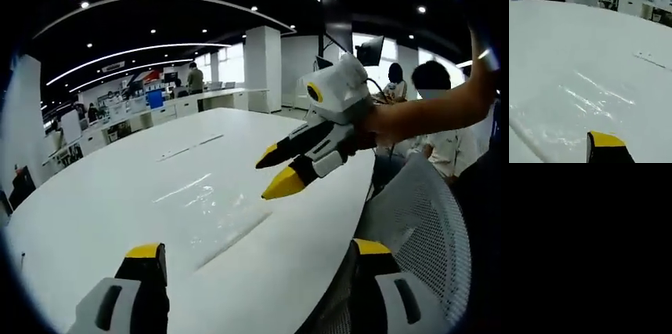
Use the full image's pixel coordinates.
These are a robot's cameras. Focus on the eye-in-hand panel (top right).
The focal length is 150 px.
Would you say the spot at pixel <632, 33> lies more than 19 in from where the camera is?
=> Yes
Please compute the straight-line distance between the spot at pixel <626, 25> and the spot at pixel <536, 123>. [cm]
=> I get 73.5 cm.
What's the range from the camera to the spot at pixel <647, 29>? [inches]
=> Looks like 30.7 in.
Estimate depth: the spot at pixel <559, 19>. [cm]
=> The depth is 75.4 cm.
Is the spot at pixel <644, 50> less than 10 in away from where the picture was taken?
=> No
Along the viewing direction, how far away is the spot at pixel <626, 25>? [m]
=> That's 0.794 m.
